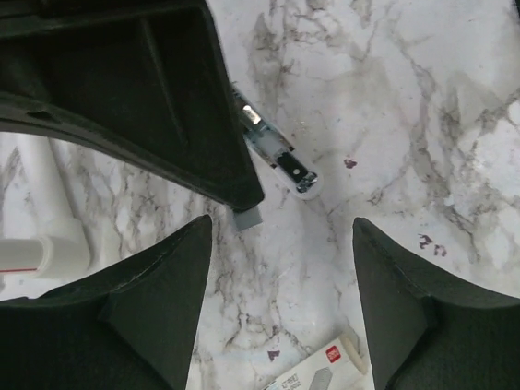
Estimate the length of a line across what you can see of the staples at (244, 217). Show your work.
True size: about 1.1 cm
Edge pixels: (234, 221), (259, 213)
Size in pixels = sqrt((259 - 234)^2 + (221 - 213)^2) = 26 px
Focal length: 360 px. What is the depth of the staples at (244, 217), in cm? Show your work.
Depth = focal length * true size / size in pixels = 360 * 1.1 / 26 = 15.2 cm
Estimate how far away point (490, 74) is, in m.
0.270
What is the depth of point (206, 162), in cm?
13.9
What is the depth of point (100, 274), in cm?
8.9
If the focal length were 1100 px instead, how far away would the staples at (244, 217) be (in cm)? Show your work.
Depth = focal length * true size / size in pixels = 1100 * 1.1 / 26 = 46.5 cm
